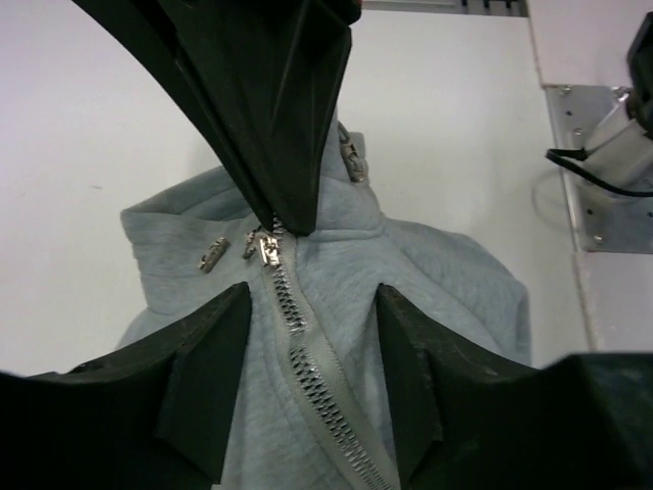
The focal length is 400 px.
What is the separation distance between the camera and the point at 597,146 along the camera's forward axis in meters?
0.39

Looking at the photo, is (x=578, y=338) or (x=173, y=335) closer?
(x=173, y=335)

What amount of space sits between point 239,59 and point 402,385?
0.10 m

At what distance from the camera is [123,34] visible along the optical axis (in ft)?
0.41

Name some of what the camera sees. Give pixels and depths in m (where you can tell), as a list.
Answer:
- small metal snap (212,253)
- metal rail (612,227): 0.390 m
- slider (270,250): 0.146 m
- zipper (316,378): 0.131 m

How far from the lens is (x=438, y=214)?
0.40 meters

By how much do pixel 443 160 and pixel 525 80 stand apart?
157 mm

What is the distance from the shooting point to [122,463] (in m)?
0.07

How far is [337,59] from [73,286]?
13.65 inches

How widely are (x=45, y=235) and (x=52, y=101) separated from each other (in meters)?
0.17

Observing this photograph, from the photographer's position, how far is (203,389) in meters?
0.10

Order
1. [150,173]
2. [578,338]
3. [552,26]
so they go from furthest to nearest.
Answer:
[552,26]
[150,173]
[578,338]

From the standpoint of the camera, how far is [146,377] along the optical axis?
0.07 metres

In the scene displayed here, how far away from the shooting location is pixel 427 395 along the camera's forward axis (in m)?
0.08

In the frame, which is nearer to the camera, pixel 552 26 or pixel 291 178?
pixel 291 178

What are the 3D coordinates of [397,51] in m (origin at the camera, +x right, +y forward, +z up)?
(0.081, 0.480, 0.234)

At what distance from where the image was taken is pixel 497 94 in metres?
0.46

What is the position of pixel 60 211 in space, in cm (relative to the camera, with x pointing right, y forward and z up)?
(-27.2, 39.9, 3.4)
